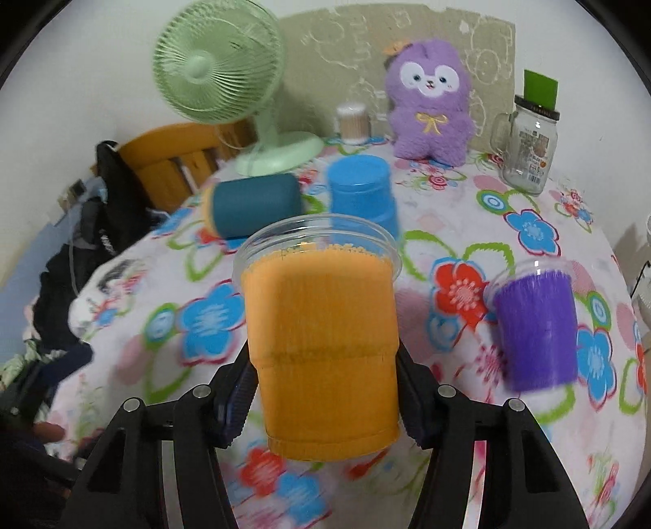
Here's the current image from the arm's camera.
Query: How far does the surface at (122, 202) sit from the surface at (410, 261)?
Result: Close to 35.7 inches.
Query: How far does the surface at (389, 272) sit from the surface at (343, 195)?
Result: Close to 4.4 inches.
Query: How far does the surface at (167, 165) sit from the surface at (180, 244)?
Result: Close to 20.8 inches.
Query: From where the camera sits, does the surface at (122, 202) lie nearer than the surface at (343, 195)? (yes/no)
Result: no
